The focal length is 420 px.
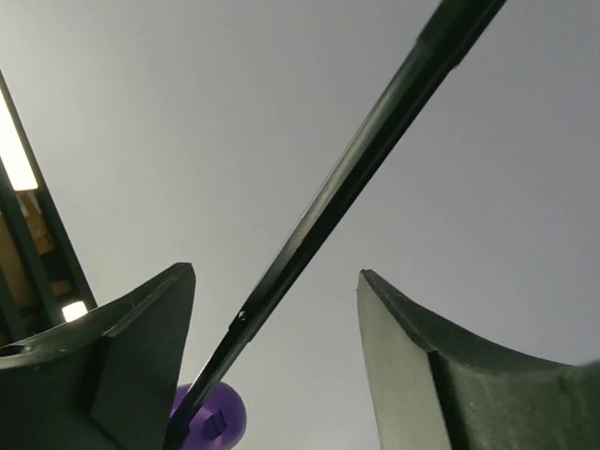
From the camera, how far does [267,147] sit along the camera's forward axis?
504mm

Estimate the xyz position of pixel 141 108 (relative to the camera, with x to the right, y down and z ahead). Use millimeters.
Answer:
(-230, -168, 593)

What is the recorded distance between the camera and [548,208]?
36.9 centimetres

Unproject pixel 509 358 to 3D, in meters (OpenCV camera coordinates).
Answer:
(0.037, 0.023, 0.072)

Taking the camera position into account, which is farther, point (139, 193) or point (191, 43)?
point (139, 193)

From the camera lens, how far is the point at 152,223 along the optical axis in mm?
648

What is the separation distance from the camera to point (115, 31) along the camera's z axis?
0.580 m

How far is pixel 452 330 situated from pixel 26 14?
0.834 meters

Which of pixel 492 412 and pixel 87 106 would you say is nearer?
pixel 492 412

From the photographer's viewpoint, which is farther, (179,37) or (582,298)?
(179,37)

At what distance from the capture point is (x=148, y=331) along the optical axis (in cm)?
10.0

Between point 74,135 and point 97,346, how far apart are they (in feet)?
2.361

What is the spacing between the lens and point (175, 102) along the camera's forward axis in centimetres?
55.9

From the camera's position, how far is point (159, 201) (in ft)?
2.057

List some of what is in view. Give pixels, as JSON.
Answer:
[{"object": "handle", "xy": [203, 434]}, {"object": "shaft", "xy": [373, 159]}]

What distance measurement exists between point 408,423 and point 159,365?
0.064 m

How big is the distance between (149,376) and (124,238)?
25.56 inches

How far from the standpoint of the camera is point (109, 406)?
79 mm
